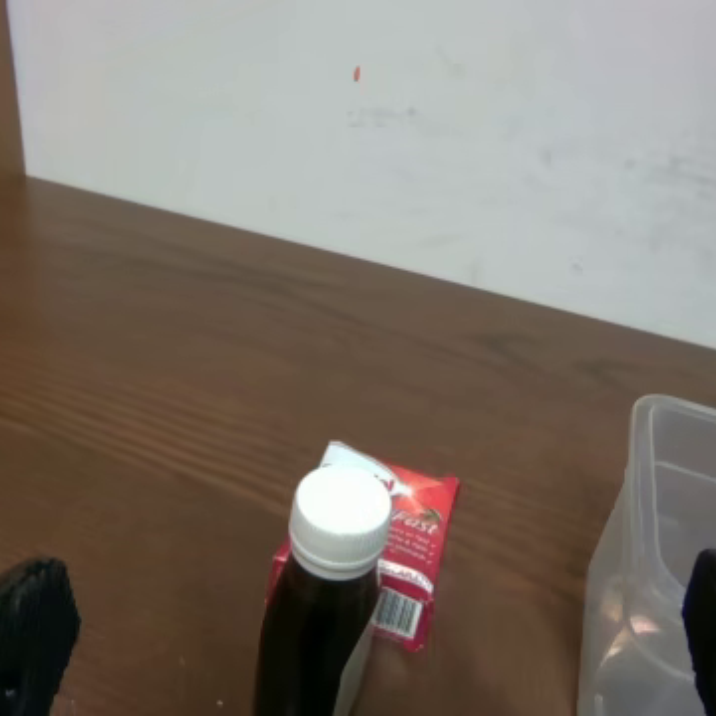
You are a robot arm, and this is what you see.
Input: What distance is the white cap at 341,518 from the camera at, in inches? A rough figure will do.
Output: The camera is separated from the white cap at 341,518 by 7 inches.
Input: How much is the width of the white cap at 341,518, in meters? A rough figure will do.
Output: A grasp on the white cap at 341,518 requires a jaw opening of about 0.03 meters.
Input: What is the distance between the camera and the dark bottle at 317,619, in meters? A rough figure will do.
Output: In this image, the depth of the dark bottle at 317,619 is roughly 0.19 meters.
